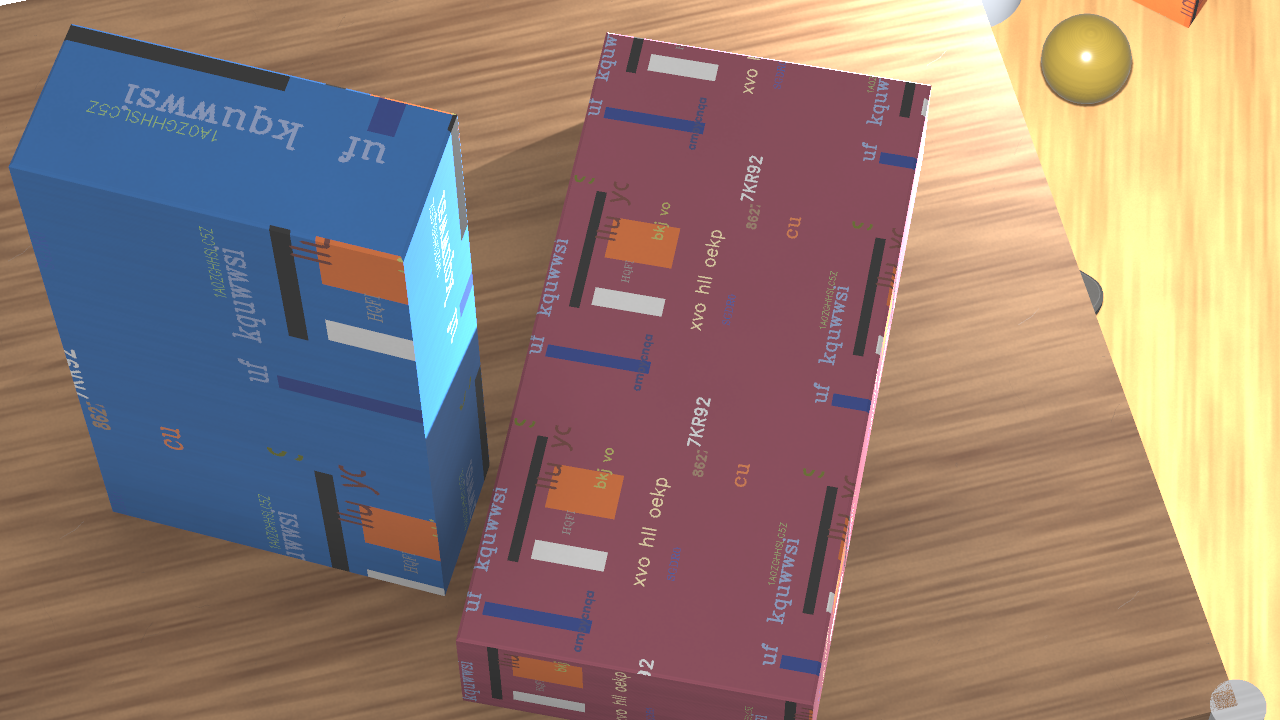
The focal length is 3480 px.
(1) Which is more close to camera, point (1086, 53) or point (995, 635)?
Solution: Point (995, 635).
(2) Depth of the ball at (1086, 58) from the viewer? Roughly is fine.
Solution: 152 cm.
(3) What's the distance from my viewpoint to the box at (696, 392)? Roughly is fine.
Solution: 87 cm.
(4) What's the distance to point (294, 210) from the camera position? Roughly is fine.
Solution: 74 cm.
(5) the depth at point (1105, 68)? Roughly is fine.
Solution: 152 cm.
